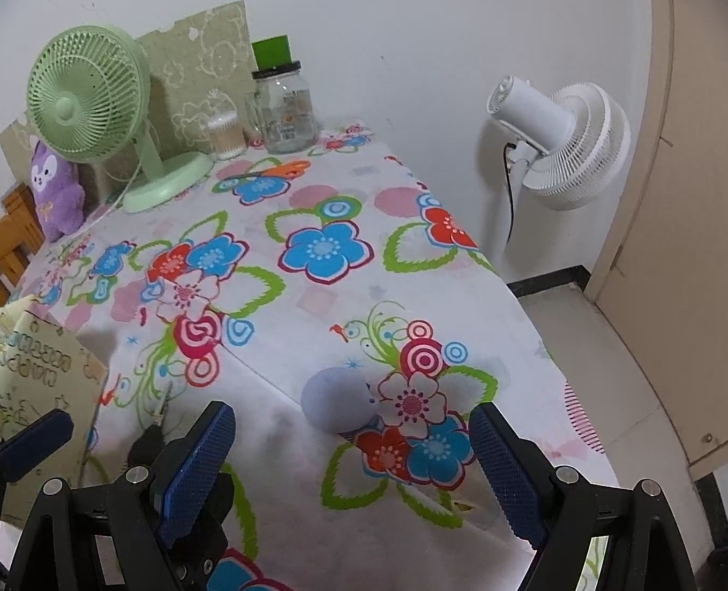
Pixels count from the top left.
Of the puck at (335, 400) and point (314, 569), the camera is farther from the puck at (335, 400).
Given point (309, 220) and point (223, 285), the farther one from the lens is point (309, 220).
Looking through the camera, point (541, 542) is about 5.3 cm away.
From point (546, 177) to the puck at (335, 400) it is 56.9 cm.
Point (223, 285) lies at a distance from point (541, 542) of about 27.3 cm.
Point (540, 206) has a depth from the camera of 85.7 cm.
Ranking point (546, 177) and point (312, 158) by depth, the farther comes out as point (546, 177).
